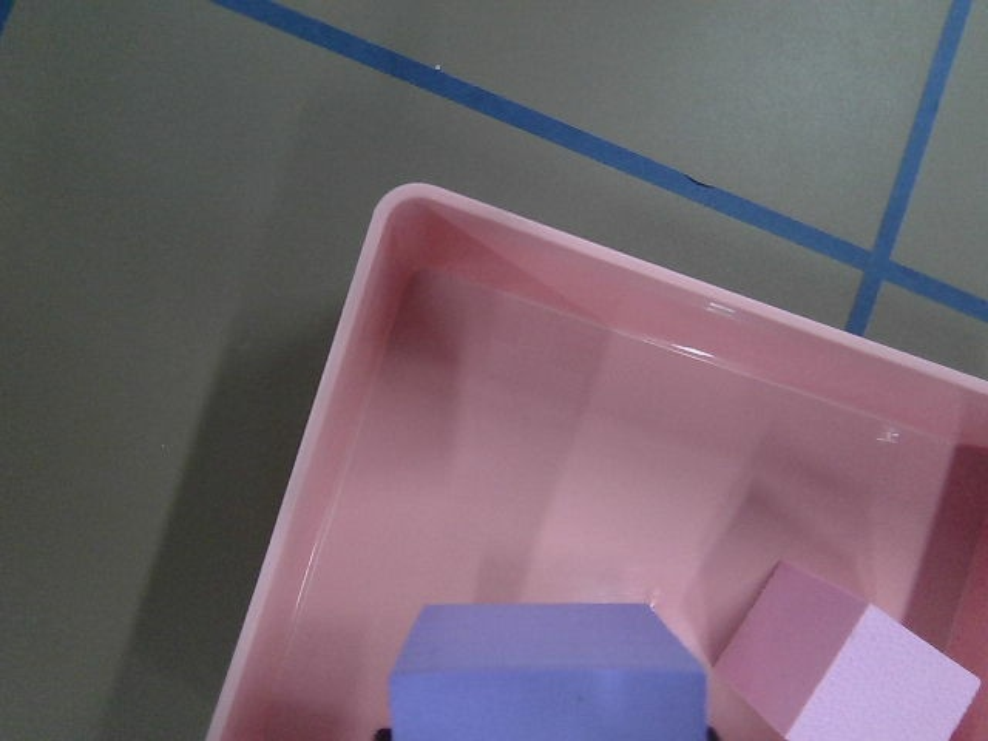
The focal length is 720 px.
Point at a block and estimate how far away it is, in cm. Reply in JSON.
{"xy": [485, 672], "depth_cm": 13.9}
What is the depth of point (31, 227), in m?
0.299
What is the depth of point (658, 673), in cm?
13.8
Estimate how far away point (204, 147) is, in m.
0.305
